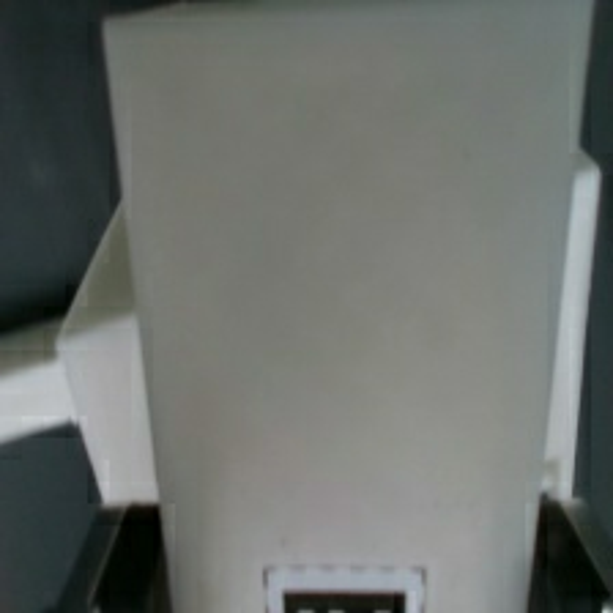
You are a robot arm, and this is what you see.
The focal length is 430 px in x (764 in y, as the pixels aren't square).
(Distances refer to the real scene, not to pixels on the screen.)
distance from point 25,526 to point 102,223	141 mm
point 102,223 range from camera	235 mm
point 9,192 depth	228 mm
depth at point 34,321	248 mm
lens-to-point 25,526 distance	286 mm
